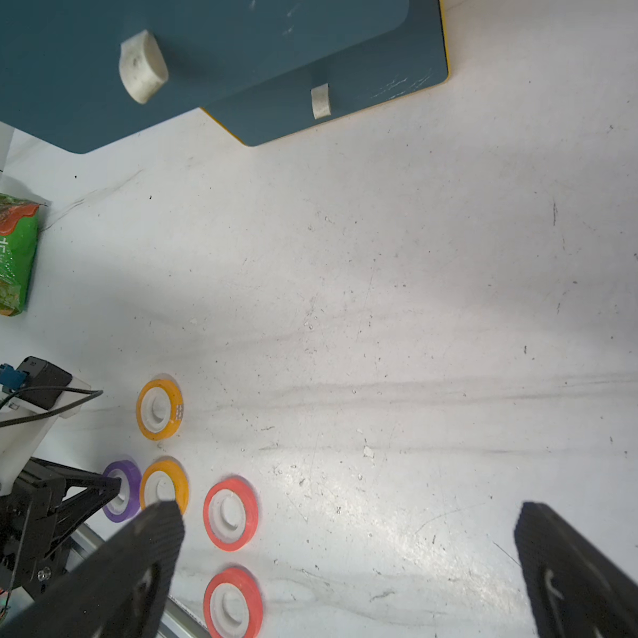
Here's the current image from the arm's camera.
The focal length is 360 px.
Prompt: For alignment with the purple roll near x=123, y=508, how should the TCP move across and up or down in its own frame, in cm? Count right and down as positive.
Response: -22.6, 22.6

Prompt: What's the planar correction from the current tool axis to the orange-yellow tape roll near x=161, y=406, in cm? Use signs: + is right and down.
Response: -18.7, 14.0

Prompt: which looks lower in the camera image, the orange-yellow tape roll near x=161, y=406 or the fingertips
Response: the fingertips

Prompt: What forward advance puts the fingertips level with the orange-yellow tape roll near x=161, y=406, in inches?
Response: 8.4

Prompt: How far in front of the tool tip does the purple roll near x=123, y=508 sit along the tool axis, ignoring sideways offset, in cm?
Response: 17.4

